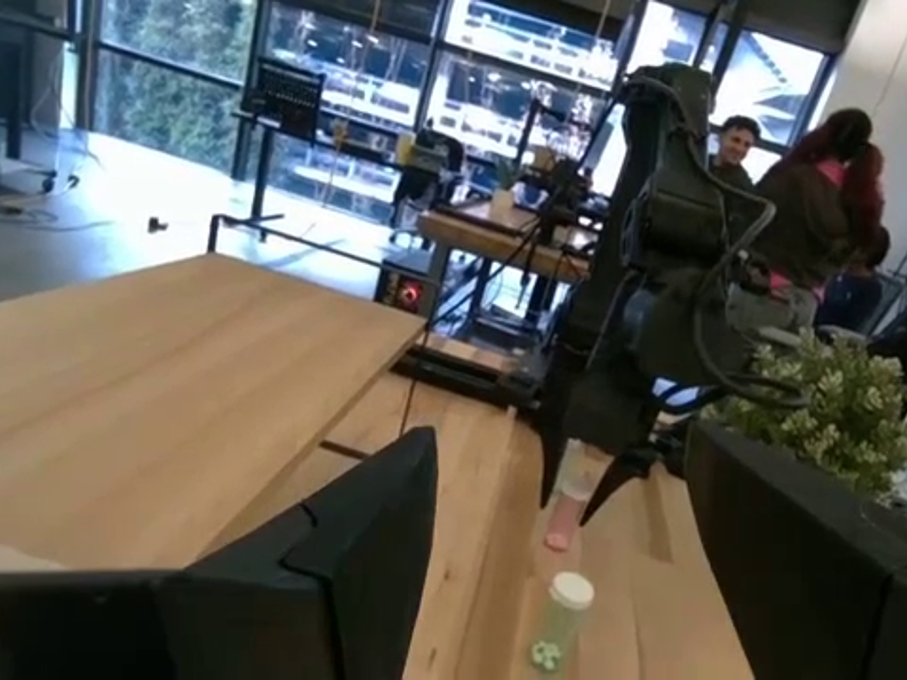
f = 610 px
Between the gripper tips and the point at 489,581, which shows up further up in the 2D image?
the gripper tips

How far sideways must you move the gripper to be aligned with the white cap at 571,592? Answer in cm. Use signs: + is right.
3.1

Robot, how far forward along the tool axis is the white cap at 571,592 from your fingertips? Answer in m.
0.211

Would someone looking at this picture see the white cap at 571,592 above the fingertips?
no

